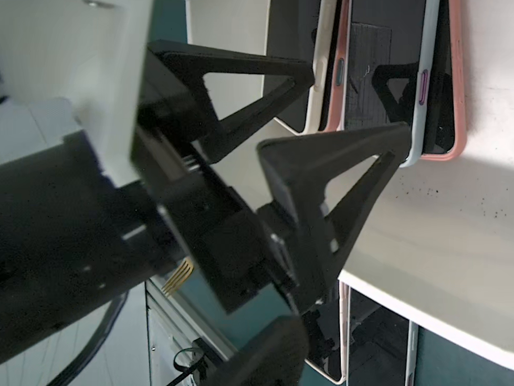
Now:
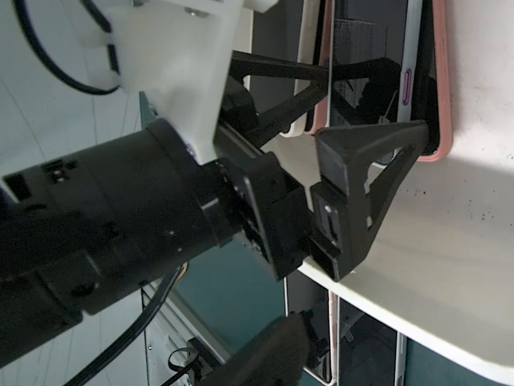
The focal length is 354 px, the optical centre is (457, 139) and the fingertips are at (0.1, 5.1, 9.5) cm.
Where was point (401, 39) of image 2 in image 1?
[417, 41]
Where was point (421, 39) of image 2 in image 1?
[437, 41]
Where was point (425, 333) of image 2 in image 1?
[440, 322]
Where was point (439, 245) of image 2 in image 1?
[451, 242]
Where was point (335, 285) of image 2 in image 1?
[351, 280]
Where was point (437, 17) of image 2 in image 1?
[453, 19]
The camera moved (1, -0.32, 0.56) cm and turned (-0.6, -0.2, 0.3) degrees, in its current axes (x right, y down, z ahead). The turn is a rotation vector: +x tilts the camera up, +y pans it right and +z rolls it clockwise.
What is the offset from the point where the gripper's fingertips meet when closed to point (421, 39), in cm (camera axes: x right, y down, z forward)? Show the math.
In image 1: (437, 41)
Lens distortion: small
Corrected for the turn = (437, 41) rotated by (0.6, 0.2, -0.3) degrees = (438, 37)
Disparity in x = 438 - 421 = 17 px
Pixels from centre = 438 - 457 = -19 px
Depth = (focal length * move right - pixels from centre * move ahead) / disparity = (354 * 1 - (-19) * 0.56) / 17 = (354 - (-10.64)) / 17 = 364.64 / 17 = 21.4 cm
Right of the camera ≈ -2.2 cm
Down from the camera ≈ -5.7 cm
From the fingertips = (right, down, depth) - fingertips = (-2.2, -5.7, 21.4) - (0.1, 5.1, 9.5) = (-2.3, -10.8, 11.9) cm
If I closed now, would that point be between the fingertips? no
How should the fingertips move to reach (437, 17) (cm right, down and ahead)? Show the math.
In image 1: (453, 19)
Lens distortion: small
Corrected for the turn = (453, 19) rotated by (0.6, 0.2, -0.3) degrees = (454, 15)
Disparity in x = 454 - 437 = 17 px
Pixels from centre = 454 - 457 = -3 px
Depth = (focal length * move right - pixels from centre * move ahead) / disparity = (354 * 1 - (-3) * 0.56) / 17 = (354 - (-1.68)) / 17 = 355.68 / 17 = 20.9 cm
Right of the camera ≈ -1.2 cm
Down from the camera ≈ -6.8 cm
From the fingertips = (right, down, depth) - fingertips = (-1.2, -6.8, 20.9) - (0.1, 5.1, 9.5) = (-1.3, -11.9, 11.4) cm
If I closed now, would that point be between the fingertips? no
